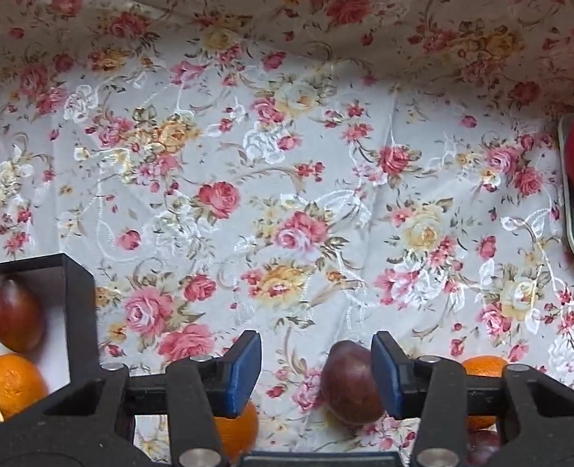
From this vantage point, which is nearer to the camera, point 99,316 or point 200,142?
point 99,316

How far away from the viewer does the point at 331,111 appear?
10.24 inches

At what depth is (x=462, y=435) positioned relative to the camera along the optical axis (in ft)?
0.205

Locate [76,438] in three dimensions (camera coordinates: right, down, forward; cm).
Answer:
(-4.0, 3.7, 6.1)

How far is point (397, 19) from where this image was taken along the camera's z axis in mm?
239

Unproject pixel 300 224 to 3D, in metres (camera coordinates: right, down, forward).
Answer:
(0.007, -0.005, 0.229)

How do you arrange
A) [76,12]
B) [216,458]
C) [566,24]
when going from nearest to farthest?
[216,458] → [566,24] → [76,12]

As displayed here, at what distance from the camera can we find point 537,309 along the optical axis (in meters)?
0.213

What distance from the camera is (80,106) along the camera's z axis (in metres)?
0.260

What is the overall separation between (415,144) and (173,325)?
0.187 metres

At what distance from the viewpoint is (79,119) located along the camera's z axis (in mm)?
255

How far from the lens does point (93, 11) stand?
0.780 feet

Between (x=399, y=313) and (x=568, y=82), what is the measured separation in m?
0.229

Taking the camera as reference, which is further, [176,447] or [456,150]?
[456,150]

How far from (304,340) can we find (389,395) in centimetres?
10.4

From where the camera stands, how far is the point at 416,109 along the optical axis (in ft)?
0.870

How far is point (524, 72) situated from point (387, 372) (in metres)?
0.261

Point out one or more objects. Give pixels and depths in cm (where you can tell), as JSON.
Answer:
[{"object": "small orange", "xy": [239, 427]}, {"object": "dark plum", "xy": [351, 389], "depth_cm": 17.2}, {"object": "black-rimmed white box", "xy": [80, 294], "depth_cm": 18.7}]
